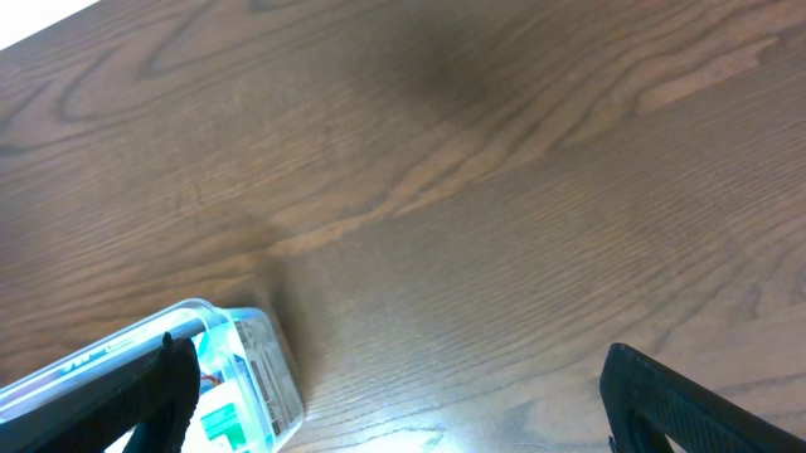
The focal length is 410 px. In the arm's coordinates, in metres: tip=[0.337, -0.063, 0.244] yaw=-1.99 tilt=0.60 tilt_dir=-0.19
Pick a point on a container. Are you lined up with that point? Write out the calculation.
Container: at (247, 415)
Spot straight below the gripper: (448, 313)
Error right in the picture ≈ -0.141 m
Error up in the picture ≈ -0.071 m
Picture right, in the arm's axes = (cos(yaw), sin(yaw)) = (cos(-1.99), sin(-1.99)) = (-0.407, -0.913)
Picture up, in the arm's axes = (-sin(yaw), cos(yaw)) = (0.913, -0.407)
Move = error right × picture right + error up × picture up = -0.141 × (-0.407, -0.913) + (-0.071) × (0.913, -0.407) = (-0.007, 0.158) m
Goal = tip + move = (0.337, -0.063) + (-0.007, 0.158) = (0.330, 0.095) m
Distance to move = √((-0.007)² + 0.158²) = 0.158 m
Lined up (within 0.02 m)? 0.158 ≥ 0.02, so no
